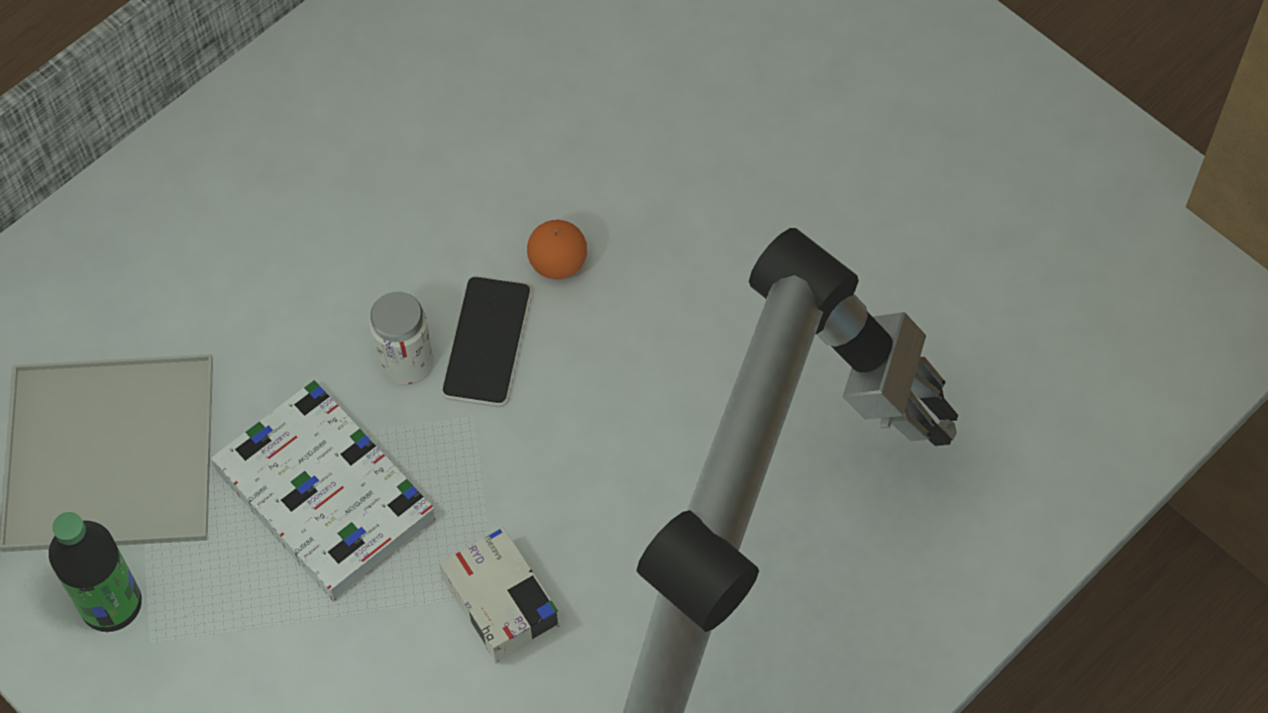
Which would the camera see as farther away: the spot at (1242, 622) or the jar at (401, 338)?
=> spot at (1242, 622)
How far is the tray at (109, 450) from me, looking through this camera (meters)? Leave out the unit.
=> 2.54
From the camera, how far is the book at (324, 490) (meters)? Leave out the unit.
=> 2.48
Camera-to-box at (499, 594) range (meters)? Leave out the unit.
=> 2.41
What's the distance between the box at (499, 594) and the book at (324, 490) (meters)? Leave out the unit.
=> 0.23
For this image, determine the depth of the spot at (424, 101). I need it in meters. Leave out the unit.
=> 2.76
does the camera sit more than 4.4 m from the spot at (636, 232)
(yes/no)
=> no
